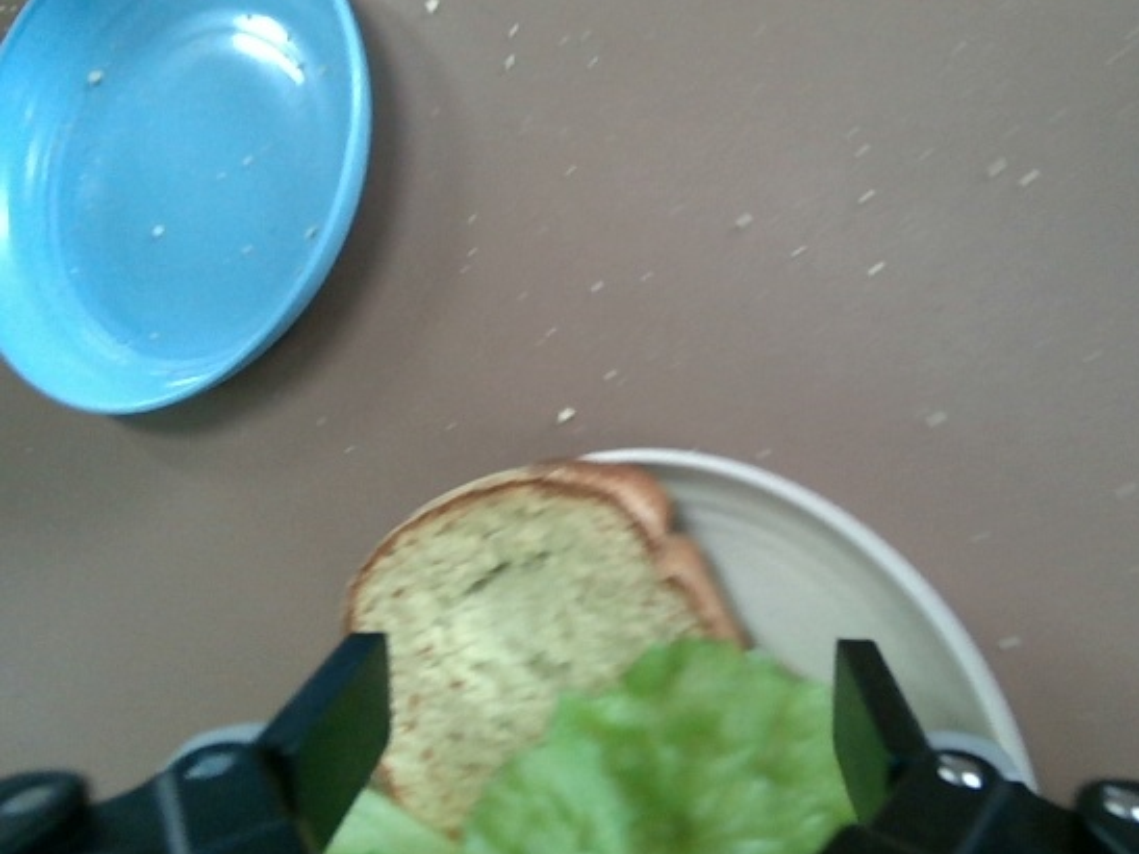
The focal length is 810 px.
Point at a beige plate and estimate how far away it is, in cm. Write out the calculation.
Pixel: (806, 573)
Opposite edges: (615, 450), (1015, 725)
Span in pixels = √((1015 - 615)² + (725 - 450)²) = 485 px
True span ≈ 12.3 cm
Distance from the camera = focal length × true span / span in pixels = 810 × 12.3 / 485 = 20.5 cm
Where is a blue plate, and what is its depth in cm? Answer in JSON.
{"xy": [188, 82], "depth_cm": 33.1}
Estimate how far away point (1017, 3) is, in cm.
23.6
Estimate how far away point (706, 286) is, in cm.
25.4
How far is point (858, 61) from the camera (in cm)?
24.8
